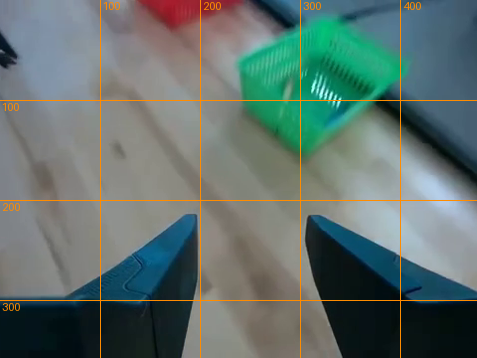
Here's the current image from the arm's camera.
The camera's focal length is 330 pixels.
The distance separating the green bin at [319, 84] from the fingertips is 31.2 cm.
